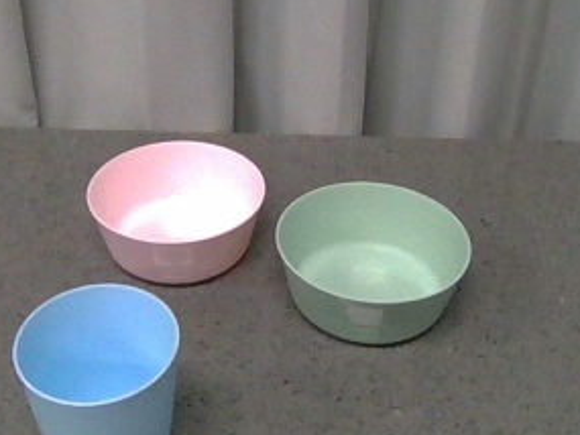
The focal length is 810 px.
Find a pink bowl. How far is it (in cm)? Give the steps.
Pixel: (176, 206)
Edges: (106, 243), (259, 172)
Size in the image = √((259 - 106)² + (243 - 172)²) = 169 px
Physical size ≈ 12.0 cm
Depth = focal length · physical size / size in the image = 810 · 12.0 / 169 = 57.5 cm
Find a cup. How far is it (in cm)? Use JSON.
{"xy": [94, 354], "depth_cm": 41.6}
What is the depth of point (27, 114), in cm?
72.1
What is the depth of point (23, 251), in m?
0.56
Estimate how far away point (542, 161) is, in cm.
67.2
